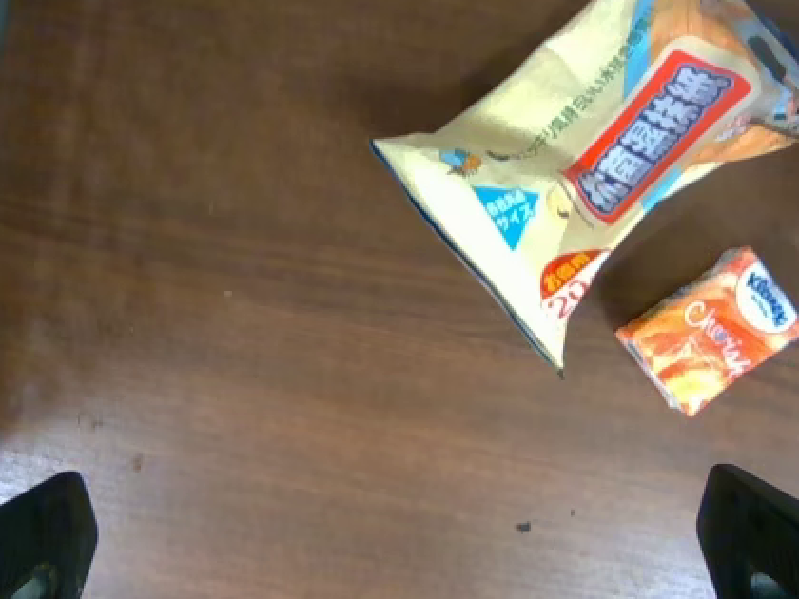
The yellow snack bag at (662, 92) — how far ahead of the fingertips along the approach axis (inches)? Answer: 9 inches
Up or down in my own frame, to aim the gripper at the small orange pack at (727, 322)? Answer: down
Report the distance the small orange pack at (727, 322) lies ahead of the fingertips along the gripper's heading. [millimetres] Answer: 189 millimetres
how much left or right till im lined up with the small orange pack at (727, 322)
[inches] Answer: 6 inches to the right
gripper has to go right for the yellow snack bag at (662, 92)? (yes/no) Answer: yes
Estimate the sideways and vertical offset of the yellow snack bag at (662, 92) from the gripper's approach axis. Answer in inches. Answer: 5 inches to the right, then 1 inch up
